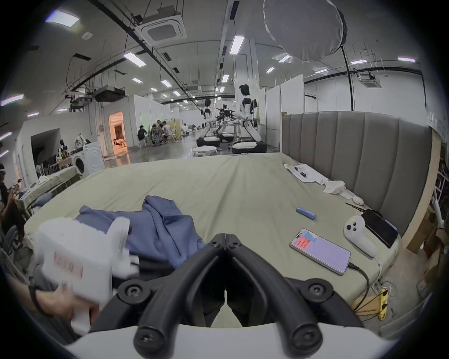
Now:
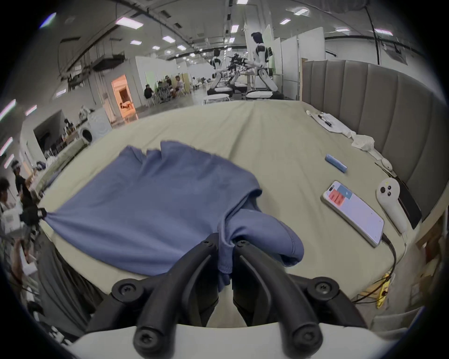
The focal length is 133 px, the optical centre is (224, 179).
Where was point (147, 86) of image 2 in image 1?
[141, 127]
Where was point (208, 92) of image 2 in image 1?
[197, 142]
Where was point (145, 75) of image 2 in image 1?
[140, 115]
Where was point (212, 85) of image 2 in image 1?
[202, 134]
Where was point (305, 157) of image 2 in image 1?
[278, 212]
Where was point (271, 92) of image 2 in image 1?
[255, 143]
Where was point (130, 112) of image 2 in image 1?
[122, 150]
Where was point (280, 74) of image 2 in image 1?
[263, 124]
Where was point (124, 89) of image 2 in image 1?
[119, 125]
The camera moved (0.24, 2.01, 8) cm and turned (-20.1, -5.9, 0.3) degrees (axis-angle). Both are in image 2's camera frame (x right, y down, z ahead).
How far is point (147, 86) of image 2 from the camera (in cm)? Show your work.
In image 1: (141, 127)
Lens distortion: too large to triangulate
Estimated depth ≈ 466.8 cm
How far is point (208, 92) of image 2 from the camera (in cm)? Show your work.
In image 1: (197, 142)
Lens distortion: too large to triangulate
Estimated depth ≈ 330.4 cm
